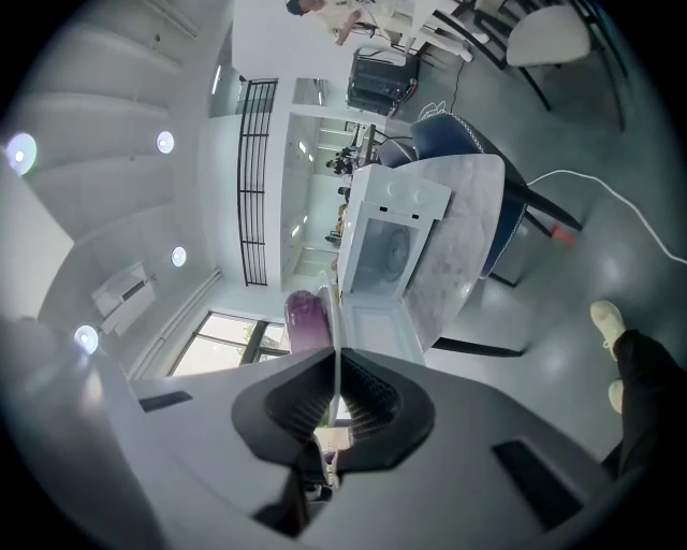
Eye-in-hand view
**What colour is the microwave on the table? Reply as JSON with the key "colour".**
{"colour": "white"}

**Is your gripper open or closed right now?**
It is closed, with its fingers pinching the edge of a thin, pale object.

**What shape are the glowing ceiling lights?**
Round

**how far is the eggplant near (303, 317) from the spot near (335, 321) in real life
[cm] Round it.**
3

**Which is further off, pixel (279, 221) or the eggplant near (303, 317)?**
pixel (279, 221)

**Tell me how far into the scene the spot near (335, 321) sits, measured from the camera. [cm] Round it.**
11

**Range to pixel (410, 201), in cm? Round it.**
39

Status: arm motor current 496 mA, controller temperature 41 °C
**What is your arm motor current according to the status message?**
496 mA

